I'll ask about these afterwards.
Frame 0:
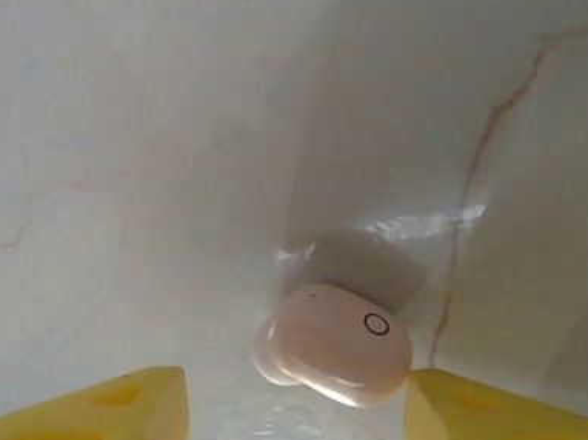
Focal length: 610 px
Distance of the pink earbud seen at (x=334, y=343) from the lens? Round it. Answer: 0.09 meters
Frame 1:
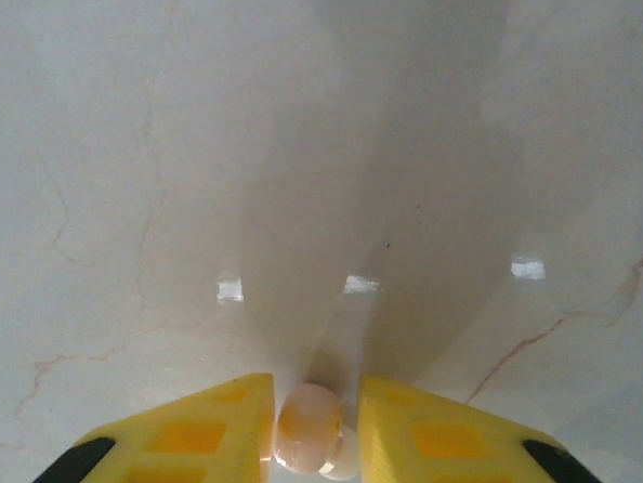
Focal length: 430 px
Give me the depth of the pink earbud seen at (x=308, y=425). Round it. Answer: 0.09 meters
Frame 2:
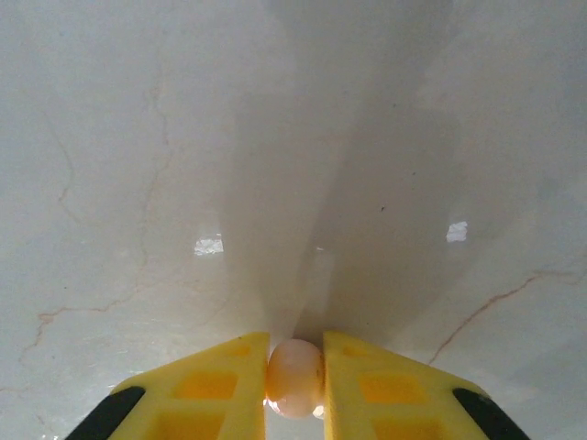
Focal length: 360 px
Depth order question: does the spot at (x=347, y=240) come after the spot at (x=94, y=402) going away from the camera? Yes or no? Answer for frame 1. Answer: no
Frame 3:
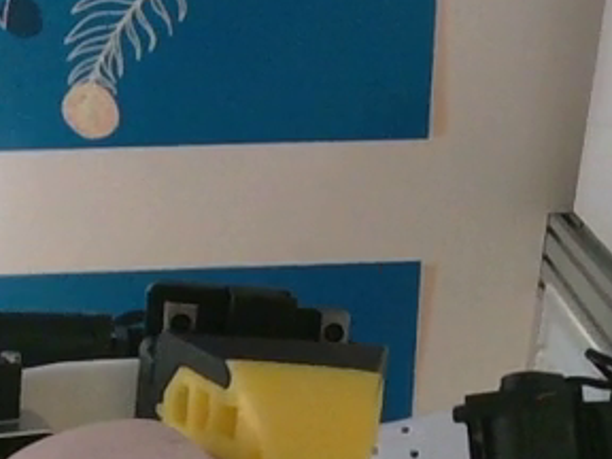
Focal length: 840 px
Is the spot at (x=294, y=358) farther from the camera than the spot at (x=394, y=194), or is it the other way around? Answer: the spot at (x=394, y=194)
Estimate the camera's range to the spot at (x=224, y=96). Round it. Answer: 0.77 meters
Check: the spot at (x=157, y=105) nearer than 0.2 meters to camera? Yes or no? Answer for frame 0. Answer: yes
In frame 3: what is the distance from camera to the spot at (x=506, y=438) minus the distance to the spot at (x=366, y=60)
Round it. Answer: -0.24 meters
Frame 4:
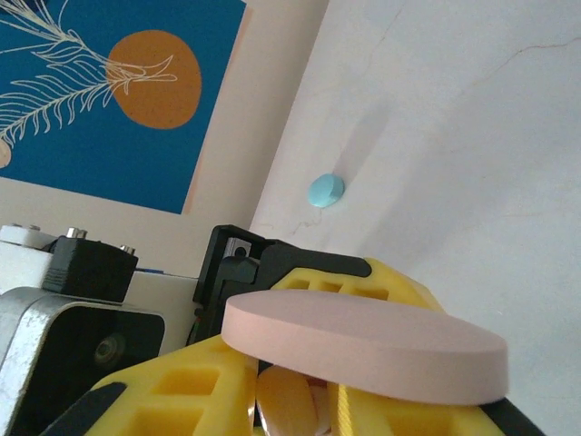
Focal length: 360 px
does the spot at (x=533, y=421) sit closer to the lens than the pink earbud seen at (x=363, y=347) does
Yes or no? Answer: no
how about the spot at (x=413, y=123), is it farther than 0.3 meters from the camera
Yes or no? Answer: yes
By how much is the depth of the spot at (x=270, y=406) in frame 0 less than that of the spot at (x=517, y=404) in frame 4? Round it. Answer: 0.17 meters
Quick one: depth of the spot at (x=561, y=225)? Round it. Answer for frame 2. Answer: 0.07 meters
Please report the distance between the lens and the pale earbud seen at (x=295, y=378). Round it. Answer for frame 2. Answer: 0.08 meters
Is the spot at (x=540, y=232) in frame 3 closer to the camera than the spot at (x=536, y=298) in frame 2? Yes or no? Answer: no
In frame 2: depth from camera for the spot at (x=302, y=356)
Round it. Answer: 0.09 meters
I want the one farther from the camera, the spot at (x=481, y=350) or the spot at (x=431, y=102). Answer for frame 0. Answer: the spot at (x=481, y=350)
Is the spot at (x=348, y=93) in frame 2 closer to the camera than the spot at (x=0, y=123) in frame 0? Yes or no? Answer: yes
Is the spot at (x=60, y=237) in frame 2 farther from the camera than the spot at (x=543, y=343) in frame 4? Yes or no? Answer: no
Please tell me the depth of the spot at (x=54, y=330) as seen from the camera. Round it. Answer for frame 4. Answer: 0.08 meters
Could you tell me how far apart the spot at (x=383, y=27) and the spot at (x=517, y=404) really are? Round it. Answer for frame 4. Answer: 0.49 meters
